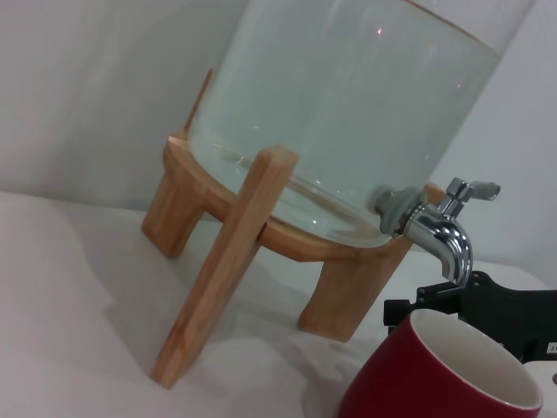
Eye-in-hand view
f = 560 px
Q1. Straight-line distance, the cup at 439,383 to point 291,32?
A1. about 7.1 inches

Q2. How far from the camera would you say the cup at 439,383 is?
A2. about 10.0 inches

Q3. Say whether the faucet at 439,235 sits closer to the lens than point 358,307 does. Return a boolean.
A3. true

Q4. What's the as-the-crow-flies distance from the faucet at 439,235 to point 267,191?
A4. about 3.9 inches

Q5. What is the depth value of point 504,108?
A5. about 24.9 inches

